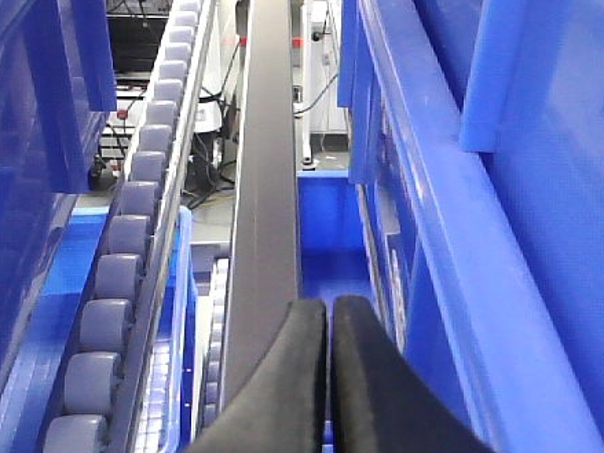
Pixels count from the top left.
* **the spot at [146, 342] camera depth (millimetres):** 378
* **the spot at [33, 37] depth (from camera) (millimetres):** 351
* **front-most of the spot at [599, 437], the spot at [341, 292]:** spot at [599, 437]
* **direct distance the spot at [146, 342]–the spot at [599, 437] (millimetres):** 292
